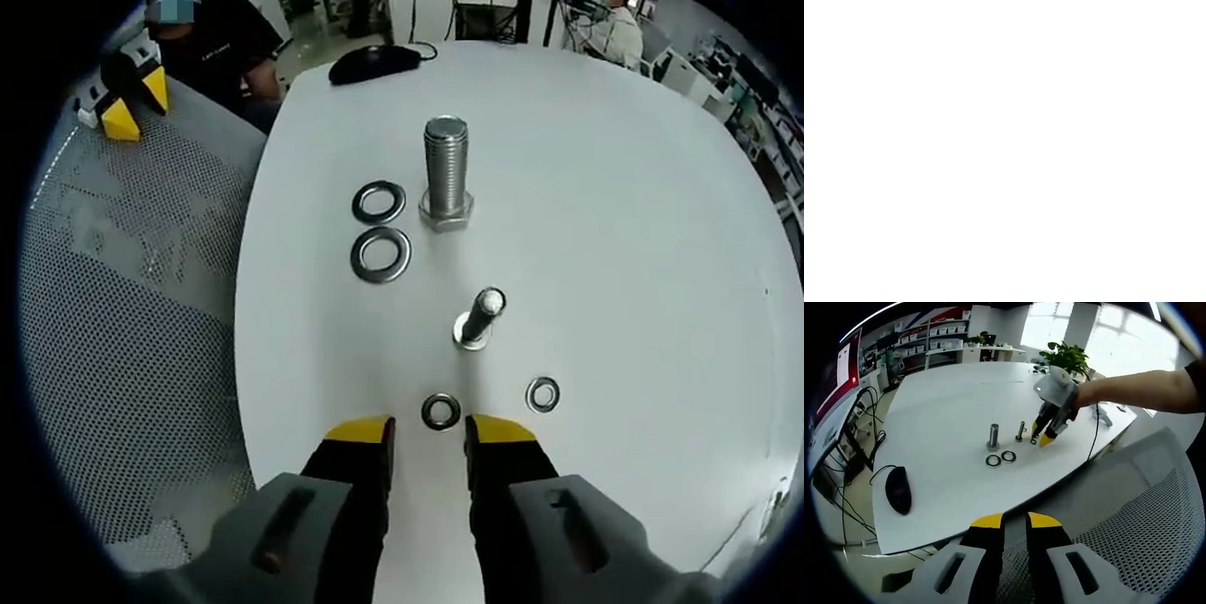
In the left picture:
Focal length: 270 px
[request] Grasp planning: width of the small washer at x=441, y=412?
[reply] About 0.8 inches.
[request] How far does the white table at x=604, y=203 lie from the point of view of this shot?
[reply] About 5.9 inches.
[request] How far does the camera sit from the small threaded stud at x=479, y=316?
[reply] About 3.4 inches.
